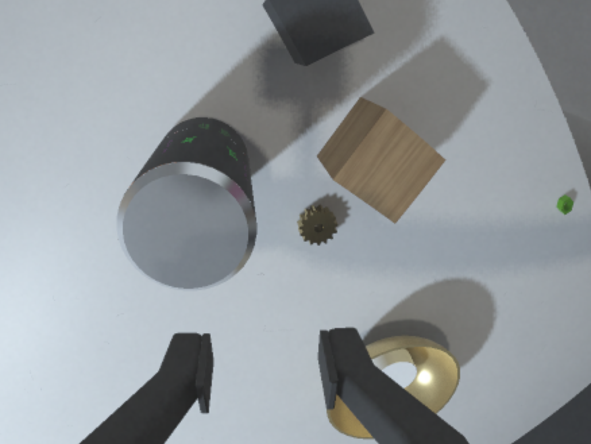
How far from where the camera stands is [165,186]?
169mm

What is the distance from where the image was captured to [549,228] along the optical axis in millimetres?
361

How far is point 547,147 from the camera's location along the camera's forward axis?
1.060ft

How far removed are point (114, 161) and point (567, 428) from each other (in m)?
0.705

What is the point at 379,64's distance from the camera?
27.7 centimetres

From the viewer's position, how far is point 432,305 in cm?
37.7

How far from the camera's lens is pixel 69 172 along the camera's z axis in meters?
0.276

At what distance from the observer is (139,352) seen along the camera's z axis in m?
0.355

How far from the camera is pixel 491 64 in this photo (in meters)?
0.286

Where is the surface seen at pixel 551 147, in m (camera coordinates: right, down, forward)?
(0.236, -0.070, 0.324)

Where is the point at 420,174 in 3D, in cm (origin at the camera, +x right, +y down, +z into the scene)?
(8.1, -3.1, 25.7)

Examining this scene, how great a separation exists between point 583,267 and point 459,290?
177 millimetres
